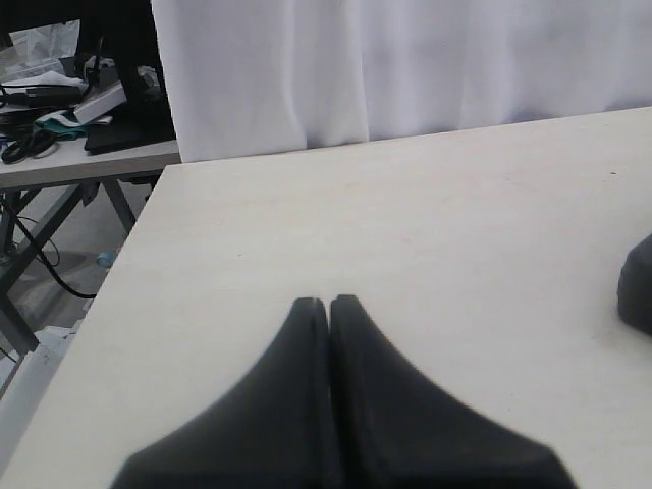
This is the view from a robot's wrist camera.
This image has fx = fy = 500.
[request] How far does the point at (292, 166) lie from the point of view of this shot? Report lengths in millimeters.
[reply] About 649 mm.
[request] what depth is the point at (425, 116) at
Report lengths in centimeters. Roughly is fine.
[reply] I'd say 68 cm.
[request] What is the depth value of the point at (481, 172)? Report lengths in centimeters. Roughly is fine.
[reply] Roughly 57 cm.
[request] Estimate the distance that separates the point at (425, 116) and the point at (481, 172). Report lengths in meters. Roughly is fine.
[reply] It's about 0.14 m.
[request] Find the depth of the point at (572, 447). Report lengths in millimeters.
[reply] I'd estimate 288 mm.
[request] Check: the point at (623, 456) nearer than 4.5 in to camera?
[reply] no
